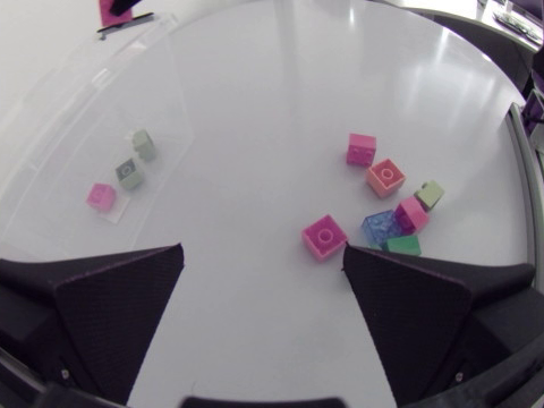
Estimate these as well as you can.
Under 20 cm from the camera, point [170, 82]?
nope

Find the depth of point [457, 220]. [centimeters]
roughly 23.8 cm

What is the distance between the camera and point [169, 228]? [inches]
roughly 10.7 in

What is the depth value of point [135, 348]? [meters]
roughly 0.063 m

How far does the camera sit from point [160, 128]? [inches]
roughly 10.2 in

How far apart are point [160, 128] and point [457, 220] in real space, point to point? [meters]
roughly 0.354 m

